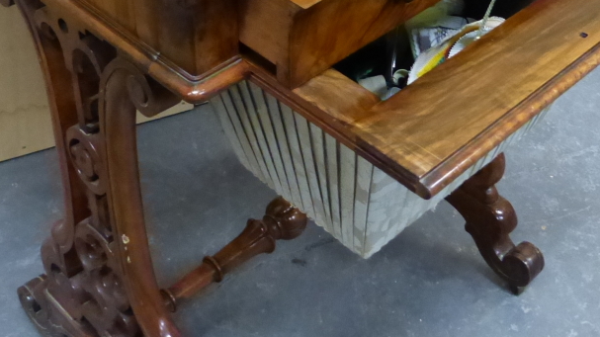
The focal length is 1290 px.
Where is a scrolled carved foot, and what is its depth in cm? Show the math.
Pixel: (496, 227)
Endpoints: (472, 177), (525, 290)
Size in the image = √((525 − 472)² + (290 − 177)²) = 125 px
Physical size ≈ 17.1 cm
Depth = focal length × physical size ÷ size in the image = 1290 × 17.1 ÷ 125 = 176.5 cm
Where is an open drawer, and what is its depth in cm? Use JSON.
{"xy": [518, 53], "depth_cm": 116.7}
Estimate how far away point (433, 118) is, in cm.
108.9
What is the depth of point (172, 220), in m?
1.93
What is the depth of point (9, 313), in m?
1.74
